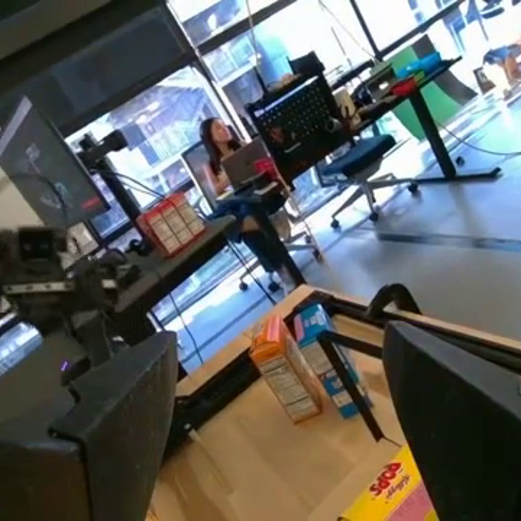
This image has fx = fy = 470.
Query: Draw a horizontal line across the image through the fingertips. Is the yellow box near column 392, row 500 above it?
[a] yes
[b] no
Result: b
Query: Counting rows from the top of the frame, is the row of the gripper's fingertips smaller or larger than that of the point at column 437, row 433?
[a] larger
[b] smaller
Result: b
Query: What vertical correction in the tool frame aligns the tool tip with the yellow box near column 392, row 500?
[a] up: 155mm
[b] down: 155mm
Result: b
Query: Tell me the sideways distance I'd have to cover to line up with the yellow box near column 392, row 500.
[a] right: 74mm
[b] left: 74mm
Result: a
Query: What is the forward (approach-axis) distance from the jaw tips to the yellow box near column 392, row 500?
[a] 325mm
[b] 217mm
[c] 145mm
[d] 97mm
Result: d
